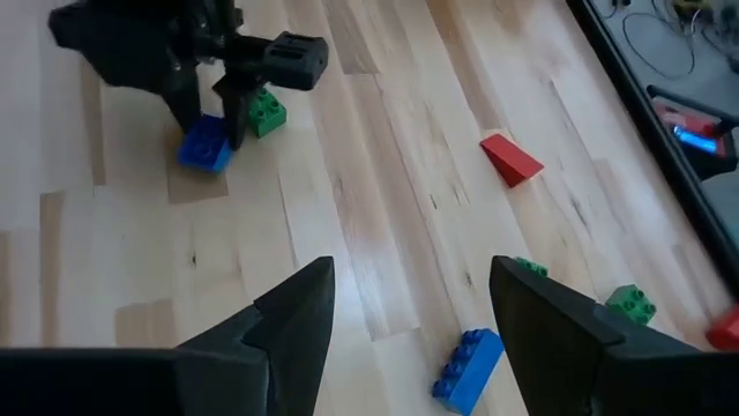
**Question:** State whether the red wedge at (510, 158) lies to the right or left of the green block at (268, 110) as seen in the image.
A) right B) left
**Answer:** A)

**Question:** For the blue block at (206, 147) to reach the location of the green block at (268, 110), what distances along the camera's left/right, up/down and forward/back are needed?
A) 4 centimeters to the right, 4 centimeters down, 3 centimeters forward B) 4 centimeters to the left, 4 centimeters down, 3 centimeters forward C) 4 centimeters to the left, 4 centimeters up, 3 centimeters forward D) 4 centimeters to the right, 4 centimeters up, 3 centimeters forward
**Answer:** D)

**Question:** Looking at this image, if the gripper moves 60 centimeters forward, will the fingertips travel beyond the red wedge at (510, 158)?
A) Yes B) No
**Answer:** A)

